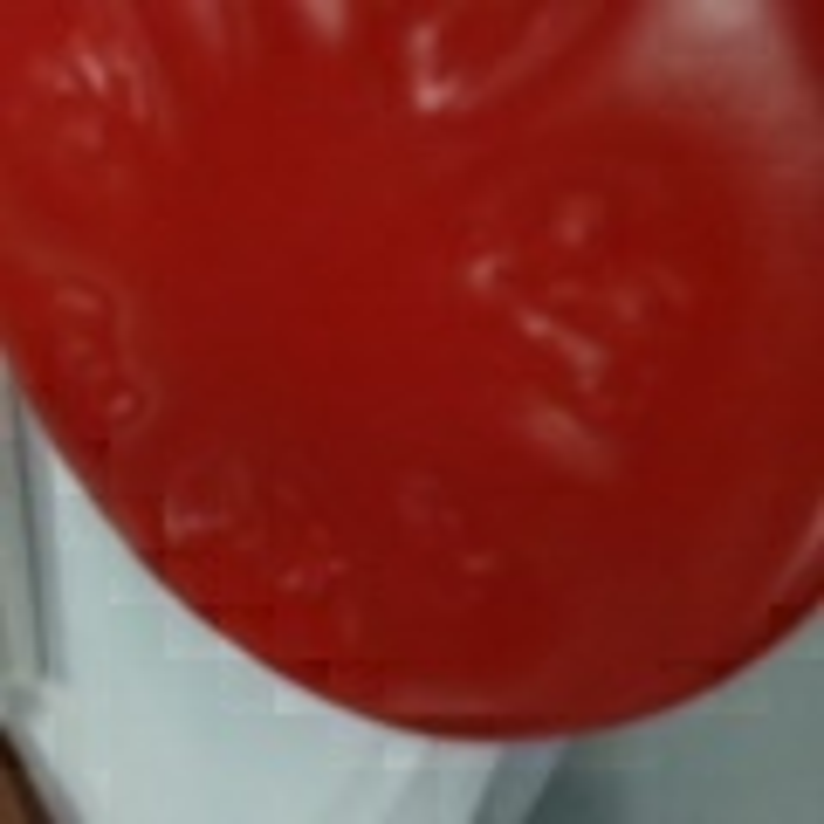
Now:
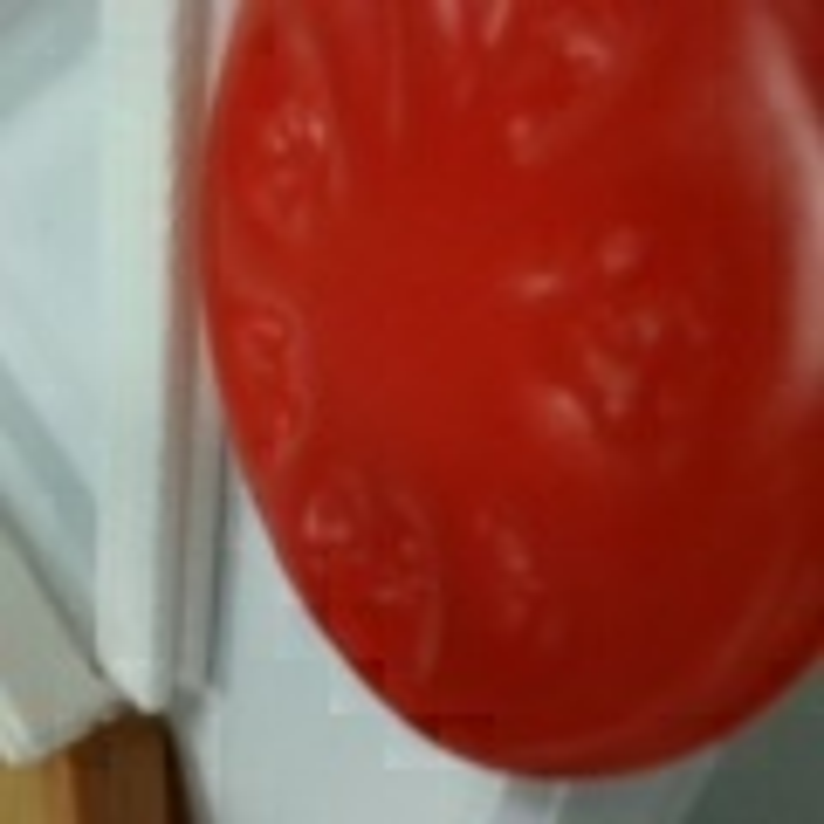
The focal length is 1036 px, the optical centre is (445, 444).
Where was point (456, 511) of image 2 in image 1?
[379, 495]
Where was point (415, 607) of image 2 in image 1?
[332, 592]
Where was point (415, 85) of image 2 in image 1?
[268, 20]
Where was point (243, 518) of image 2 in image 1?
[57, 501]
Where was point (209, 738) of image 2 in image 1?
[51, 732]
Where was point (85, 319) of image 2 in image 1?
out of view
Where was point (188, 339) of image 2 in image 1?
out of view
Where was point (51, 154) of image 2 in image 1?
out of view
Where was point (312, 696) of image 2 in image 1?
[178, 673]
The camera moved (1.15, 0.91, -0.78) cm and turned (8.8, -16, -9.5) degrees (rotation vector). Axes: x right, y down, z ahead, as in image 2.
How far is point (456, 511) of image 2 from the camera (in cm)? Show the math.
Match in image 1: (379, 495)
Lens distortion: small
Without the rotation = (379, 495) rotated by (-8.8, 16, 9.5) degrees = (651, 673)
Disparity in x = 651 − 456 = 195 px
Pixels from centre = 651 − 445 = 206 px
Depth = (focal length × move right − pixels from centre × move ahead) ÷ disparity = (1036 × 1.15 − 206 × (-0.78)) ÷ 195 = (1191.4 − (-160.68)) ÷ 195 = 1352.08 ÷ 195 = 6.9 cm
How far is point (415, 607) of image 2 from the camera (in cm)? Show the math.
Match in image 1: (332, 592)
Lens distortion: small
Without the rotation = (332, 592) rotated by (-8.8, 16, 9.5) degrees = (586, 764)
Disparity in x = 586 − 415 = 171 px
Pixels from centre = 586 − 445 = 141 px
Depth = (focal length × move right − pixels from centre × move ahead) ÷ disparity = (1036 × 1.15 − 141 × (-0.78)) ÷ 171 = (1191.4 − (-109.98)) ÷ 171 = 1301.38 ÷ 171 = 7.6 cm
